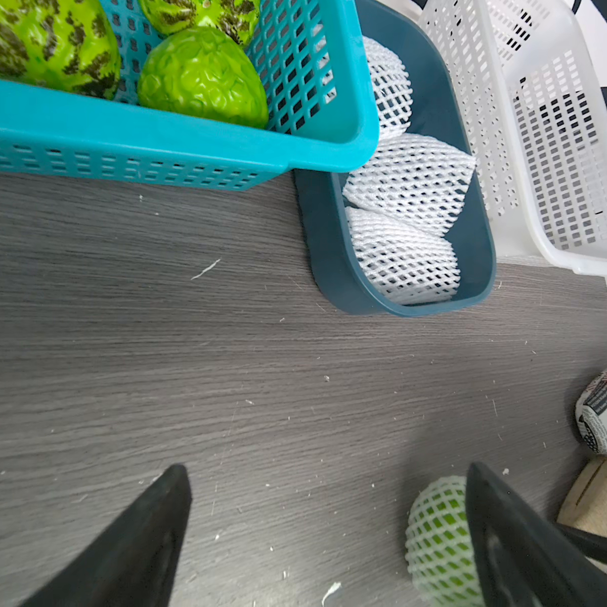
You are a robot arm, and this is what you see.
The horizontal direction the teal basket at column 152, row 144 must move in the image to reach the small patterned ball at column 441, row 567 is right.
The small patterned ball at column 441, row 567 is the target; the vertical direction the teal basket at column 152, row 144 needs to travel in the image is down.
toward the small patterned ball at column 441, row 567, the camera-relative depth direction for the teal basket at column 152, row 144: farther
